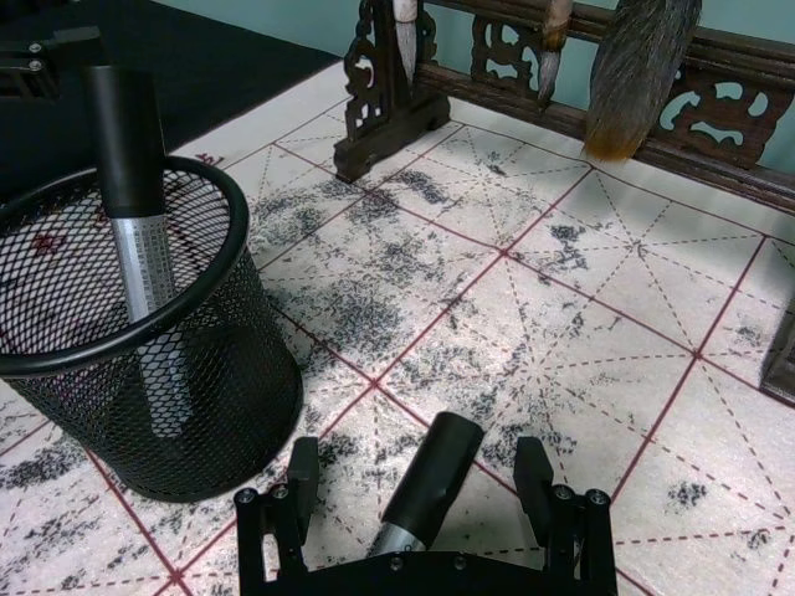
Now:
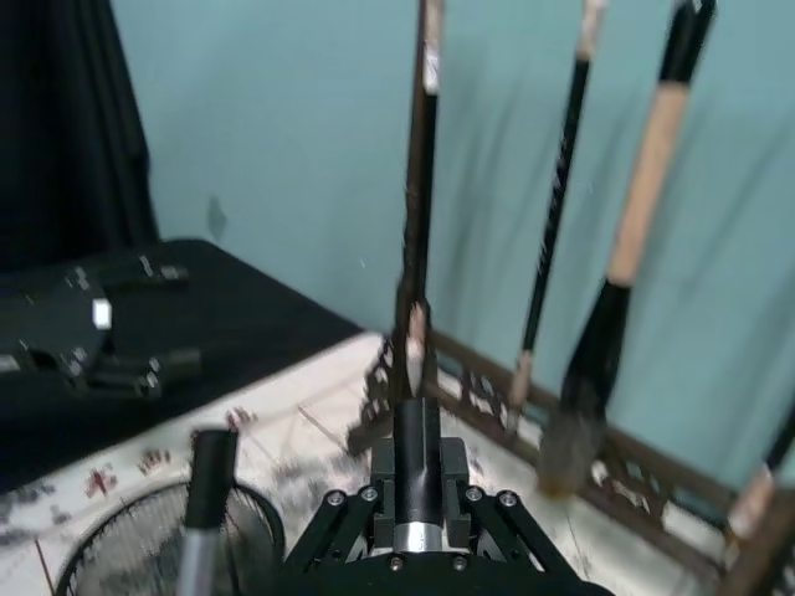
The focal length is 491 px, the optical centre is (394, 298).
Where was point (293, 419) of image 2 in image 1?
[269, 156]
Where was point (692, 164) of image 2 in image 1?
out of view
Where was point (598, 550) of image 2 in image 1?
[656, 231]
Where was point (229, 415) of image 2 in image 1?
hidden
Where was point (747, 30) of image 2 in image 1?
out of view
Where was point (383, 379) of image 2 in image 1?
[367, 67]
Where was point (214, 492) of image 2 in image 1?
[135, 161]
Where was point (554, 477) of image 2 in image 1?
[613, 118]
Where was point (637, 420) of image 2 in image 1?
hidden
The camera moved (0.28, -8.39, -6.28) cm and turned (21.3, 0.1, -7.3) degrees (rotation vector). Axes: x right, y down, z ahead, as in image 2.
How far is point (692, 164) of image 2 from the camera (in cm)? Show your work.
Match in image 1: out of view, so can't triangulate
Depth ≈ 29.5 cm
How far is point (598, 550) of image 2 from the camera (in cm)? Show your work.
Match in image 1: (656, 231)
Lens distortion: small
Corrected for the turn = (656, 231) rotated by (-21.3, -0.1, 7.3) degrees = (658, 451)
Disparity in y = 451 - 550 = -99 px
Pixels from centre = 451 - 298 = 153 px
Depth = (focal length · move down - pixels from centre · move ahead) / disparity = (491 · (-8.39) - 153 · (-6.28)) / (-99) = (-4119.49 - (-960.84)) / (-99) = -3158.65 / (-99) = 31.9 cm
